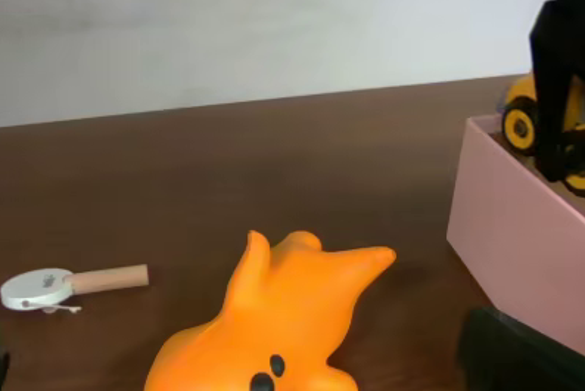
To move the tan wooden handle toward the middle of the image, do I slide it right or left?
right
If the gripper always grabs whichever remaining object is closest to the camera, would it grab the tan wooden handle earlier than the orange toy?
no
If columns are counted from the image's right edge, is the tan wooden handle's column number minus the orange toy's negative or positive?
positive
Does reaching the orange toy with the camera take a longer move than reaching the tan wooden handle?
no
